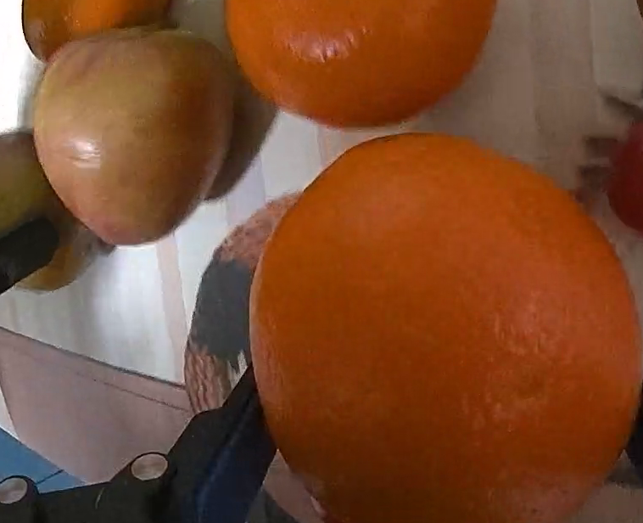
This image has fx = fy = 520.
Is pixel 334,352 less than 10 centimetres out from the lens?
(A) No (B) Yes
Answer: (B) Yes
What depth would a depth sensor at the camera report for pixel 383,64?
(A) 13.6 centimetres (B) 6.7 centimetres (C) 9.6 centimetres (D) 4.7 centimetres
Answer: (C) 9.6 centimetres
Of pixel 230,165 and pixel 561,411, which has the smaller depth?
(A) pixel 230,165 (B) pixel 561,411
Answer: (B) pixel 561,411
Along the viewing direction, how far away is pixel 422,184?
(A) 15.0 centimetres (B) 4.1 centimetres (C) 7.8 centimetres
Answer: (C) 7.8 centimetres
Answer this for the image: pixel 150,215 closer to the camera than pixel 566,271?
(A) Yes (B) No
Answer: (B) No
How far apart are pixel 422,184 and pixel 230,165 in real space, point to point?
(A) 10.5 centimetres (B) 19.0 centimetres
Answer: (A) 10.5 centimetres
